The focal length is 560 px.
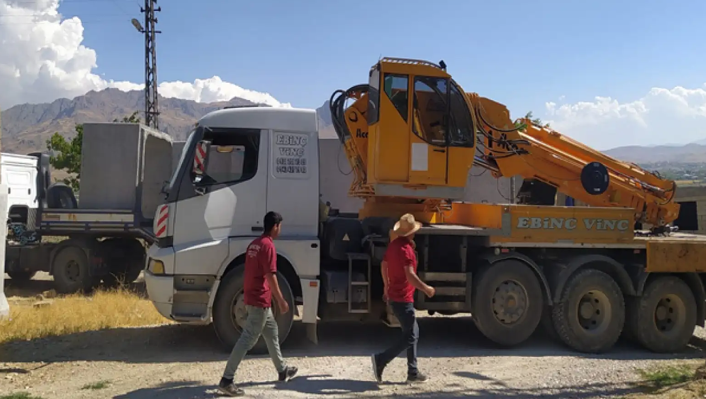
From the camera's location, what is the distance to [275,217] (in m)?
5.70

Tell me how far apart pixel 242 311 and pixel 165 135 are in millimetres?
7256

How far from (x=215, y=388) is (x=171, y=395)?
17.4 inches

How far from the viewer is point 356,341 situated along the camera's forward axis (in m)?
8.18

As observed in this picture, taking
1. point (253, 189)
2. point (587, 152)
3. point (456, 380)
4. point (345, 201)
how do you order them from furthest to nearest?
point (345, 201)
point (587, 152)
point (253, 189)
point (456, 380)

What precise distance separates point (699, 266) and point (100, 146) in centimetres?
1143

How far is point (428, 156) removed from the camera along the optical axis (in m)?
7.76

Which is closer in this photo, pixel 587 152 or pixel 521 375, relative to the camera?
pixel 521 375

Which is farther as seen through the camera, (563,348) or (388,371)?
(563,348)

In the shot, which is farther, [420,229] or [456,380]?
[420,229]

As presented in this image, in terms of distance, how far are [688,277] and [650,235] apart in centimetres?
78

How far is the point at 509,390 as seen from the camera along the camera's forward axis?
5958mm

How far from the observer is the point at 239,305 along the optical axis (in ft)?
23.4

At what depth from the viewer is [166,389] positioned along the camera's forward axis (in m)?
5.78

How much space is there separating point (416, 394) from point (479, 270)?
8.60 feet

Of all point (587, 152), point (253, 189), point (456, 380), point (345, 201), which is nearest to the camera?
point (456, 380)

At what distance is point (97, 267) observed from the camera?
495 inches

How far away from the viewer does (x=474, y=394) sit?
5781 mm

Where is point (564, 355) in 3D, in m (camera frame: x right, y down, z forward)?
(2.86, 2.12, 7.63)

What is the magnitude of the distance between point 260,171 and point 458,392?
3.70 meters

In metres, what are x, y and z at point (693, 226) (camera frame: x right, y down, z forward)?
(11.94, 0.96, 19.86)

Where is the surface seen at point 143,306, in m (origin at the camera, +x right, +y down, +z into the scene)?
(-3.80, 1.94, 10.05)

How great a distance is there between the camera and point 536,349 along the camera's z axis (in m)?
7.92
